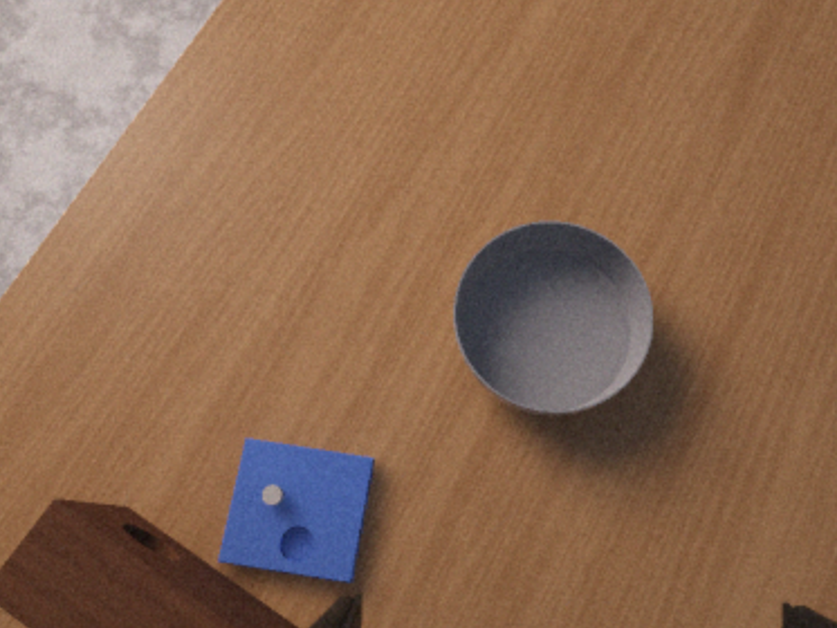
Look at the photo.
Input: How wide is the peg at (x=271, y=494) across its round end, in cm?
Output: 1 cm
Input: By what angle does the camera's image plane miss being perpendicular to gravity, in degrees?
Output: 18°
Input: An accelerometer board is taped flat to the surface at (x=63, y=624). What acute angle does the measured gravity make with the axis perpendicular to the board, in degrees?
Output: 0°
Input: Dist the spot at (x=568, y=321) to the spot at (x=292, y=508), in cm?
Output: 17 cm
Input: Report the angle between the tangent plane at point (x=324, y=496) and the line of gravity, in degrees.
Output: 90°
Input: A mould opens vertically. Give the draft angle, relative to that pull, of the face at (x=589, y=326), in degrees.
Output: 90°
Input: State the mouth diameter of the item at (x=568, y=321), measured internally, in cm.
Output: 10 cm
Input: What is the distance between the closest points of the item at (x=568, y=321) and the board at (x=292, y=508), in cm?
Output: 6 cm
